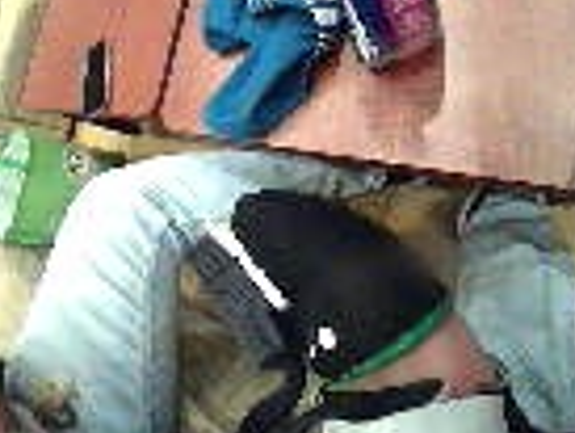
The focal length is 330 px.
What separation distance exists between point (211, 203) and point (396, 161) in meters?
0.254

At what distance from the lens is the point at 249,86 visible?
1.084ft

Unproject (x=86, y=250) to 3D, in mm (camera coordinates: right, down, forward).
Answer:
(-262, 59, 390)

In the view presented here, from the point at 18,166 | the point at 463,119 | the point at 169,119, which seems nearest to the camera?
the point at 463,119

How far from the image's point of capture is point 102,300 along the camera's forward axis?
376 mm

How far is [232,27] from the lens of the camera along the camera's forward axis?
0.342 m

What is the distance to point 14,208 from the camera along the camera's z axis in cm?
65.1

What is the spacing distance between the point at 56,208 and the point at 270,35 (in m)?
0.750

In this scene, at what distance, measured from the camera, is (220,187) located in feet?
1.501

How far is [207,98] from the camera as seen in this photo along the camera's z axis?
0.391m

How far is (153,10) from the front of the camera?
431 millimetres

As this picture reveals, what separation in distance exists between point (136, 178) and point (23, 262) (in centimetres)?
53.3

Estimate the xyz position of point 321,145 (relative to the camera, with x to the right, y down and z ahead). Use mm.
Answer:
(36, -71, 333)

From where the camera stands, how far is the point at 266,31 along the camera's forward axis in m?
0.335

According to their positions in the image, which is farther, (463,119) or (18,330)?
(18,330)

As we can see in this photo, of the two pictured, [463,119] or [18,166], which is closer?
[463,119]

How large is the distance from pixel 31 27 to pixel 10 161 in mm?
750

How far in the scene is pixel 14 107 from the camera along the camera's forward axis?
0.909m

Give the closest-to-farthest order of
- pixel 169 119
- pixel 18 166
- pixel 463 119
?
1. pixel 463 119
2. pixel 169 119
3. pixel 18 166

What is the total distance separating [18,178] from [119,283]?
0.555 meters

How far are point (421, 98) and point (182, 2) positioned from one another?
1.228 ft

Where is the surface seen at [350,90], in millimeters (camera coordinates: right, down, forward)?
(68, -123, 319)

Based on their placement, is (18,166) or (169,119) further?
(18,166)
